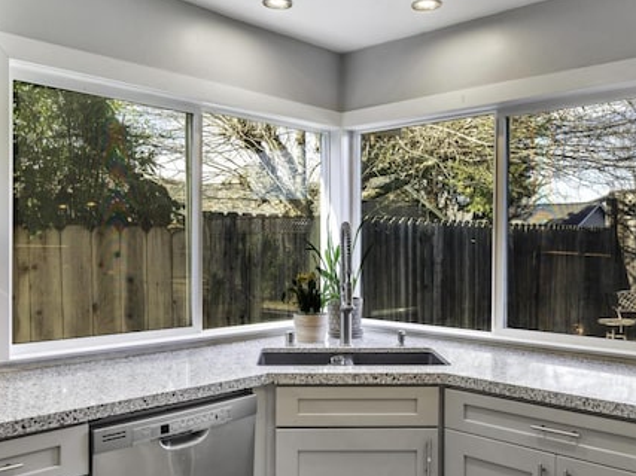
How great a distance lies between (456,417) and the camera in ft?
6.96

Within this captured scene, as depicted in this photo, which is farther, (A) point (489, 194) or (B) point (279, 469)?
(A) point (489, 194)

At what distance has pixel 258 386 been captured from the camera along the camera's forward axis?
6.93 feet

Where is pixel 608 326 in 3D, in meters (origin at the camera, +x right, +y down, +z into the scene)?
(1.16, 0.35, 2.46)

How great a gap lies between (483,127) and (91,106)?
171 cm

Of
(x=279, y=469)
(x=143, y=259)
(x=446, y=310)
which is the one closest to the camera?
(x=279, y=469)

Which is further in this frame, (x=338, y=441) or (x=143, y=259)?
(x=143, y=259)

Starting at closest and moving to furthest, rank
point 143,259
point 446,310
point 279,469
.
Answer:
point 279,469, point 143,259, point 446,310

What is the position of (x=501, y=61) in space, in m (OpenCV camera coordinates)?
(0.79, -0.76, 2.68)

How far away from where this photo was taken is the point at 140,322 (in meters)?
2.53

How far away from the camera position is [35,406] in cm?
165

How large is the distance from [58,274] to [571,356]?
79.7 inches

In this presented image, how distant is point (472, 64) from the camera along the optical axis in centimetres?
277

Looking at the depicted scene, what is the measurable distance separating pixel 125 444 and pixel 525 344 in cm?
169

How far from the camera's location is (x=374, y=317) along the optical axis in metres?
3.29

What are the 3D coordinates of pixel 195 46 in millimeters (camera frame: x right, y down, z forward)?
(-520, -813, 2638)

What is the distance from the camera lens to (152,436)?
1794 mm

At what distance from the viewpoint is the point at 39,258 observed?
2.24m

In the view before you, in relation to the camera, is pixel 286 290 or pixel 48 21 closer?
pixel 48 21

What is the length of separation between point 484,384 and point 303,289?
41.0 inches

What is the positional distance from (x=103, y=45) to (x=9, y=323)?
108cm

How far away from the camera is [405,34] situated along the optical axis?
9.74 ft

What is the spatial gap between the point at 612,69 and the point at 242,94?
5.03 ft
